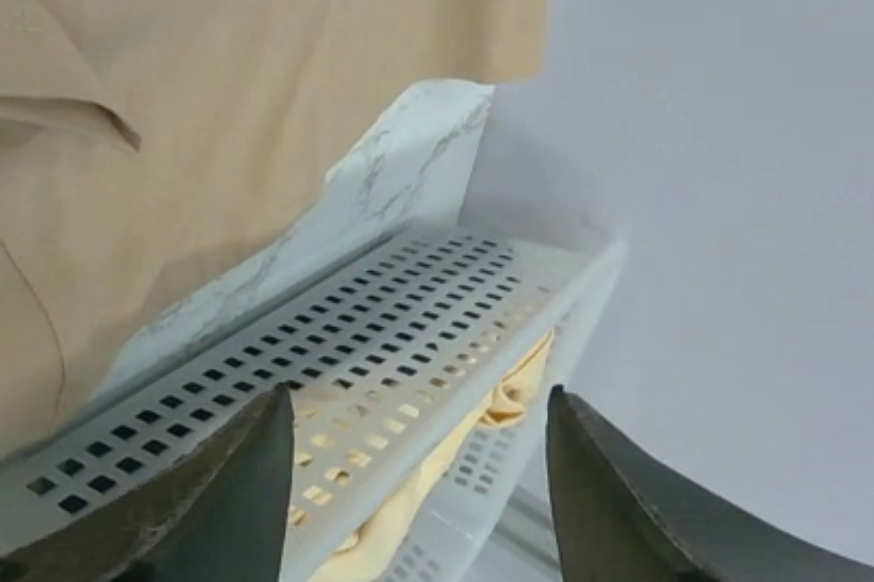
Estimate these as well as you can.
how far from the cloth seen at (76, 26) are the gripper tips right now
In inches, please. 5.4
